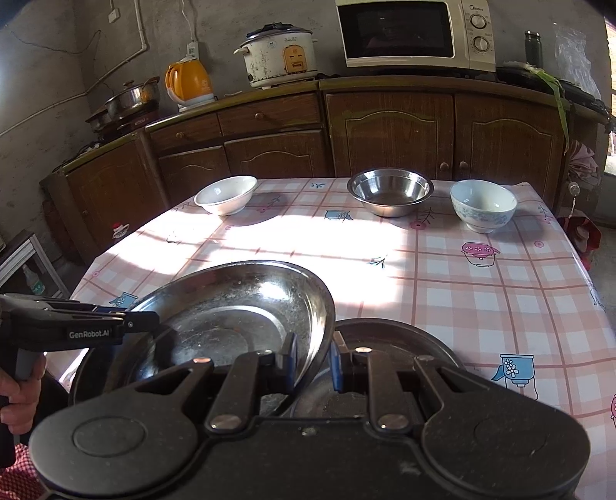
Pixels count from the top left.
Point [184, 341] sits 0.205 m from the camera.
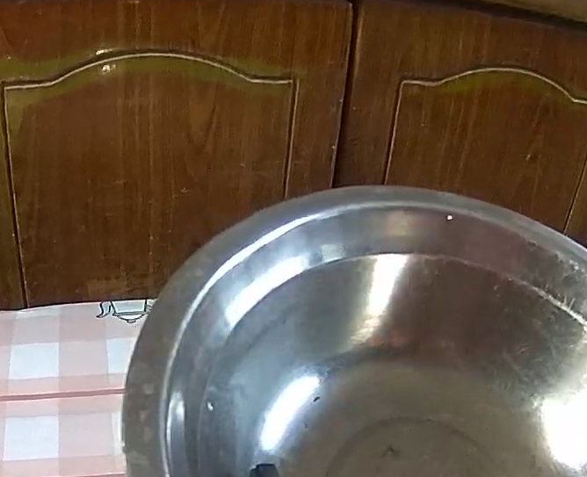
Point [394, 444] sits 0.182 m from the camera.
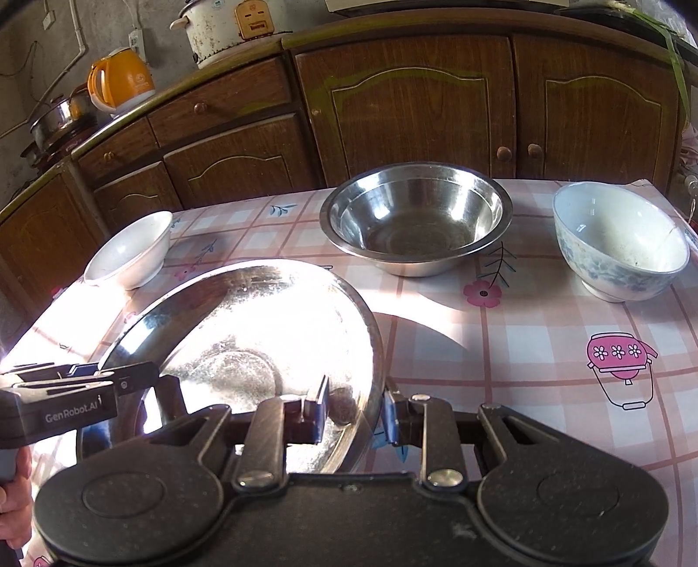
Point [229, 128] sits 0.578 m from the camera.
